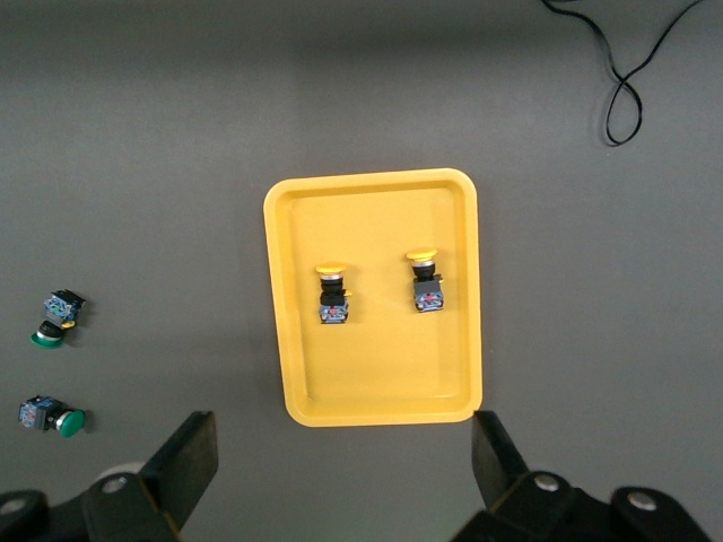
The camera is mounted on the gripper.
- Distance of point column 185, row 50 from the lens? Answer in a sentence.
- Point column 185, row 50 appears at a camera distance of 553 mm.
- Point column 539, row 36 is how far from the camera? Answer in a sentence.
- The range from the camera to point column 539, row 36 is 522 mm.
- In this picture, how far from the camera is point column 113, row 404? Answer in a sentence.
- The image puts point column 113, row 404 at a depth of 650 mm.
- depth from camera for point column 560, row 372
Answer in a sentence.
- The distance between the lens and point column 560, row 372 is 594 mm.
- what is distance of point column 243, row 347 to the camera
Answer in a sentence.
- Measured from the camera, point column 243, row 347 is 619 mm away.
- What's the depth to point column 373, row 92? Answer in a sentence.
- Point column 373, row 92 appears at a camera distance of 547 mm.
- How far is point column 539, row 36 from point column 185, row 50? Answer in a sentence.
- distance from point column 539, row 36 to point column 185, row 50 is roughly 440 mm
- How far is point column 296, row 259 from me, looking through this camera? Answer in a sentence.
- Point column 296, row 259 lies at roughly 588 mm from the camera.
